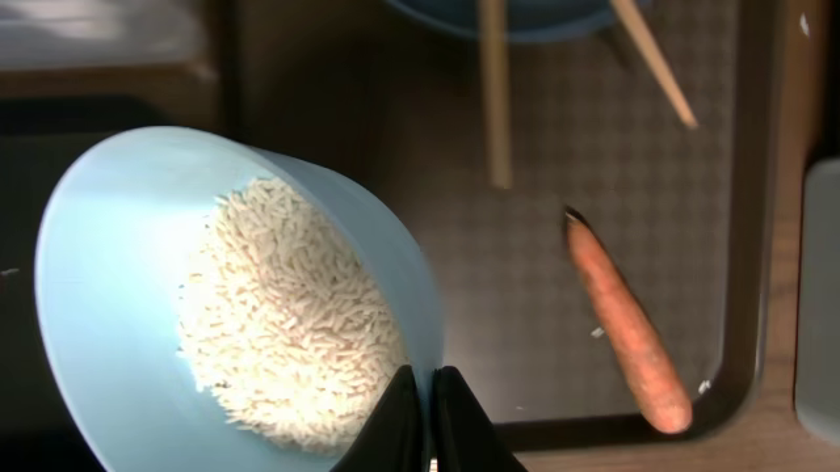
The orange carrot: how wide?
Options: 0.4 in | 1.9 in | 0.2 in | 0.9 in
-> 0.9 in
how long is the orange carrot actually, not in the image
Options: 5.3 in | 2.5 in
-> 5.3 in
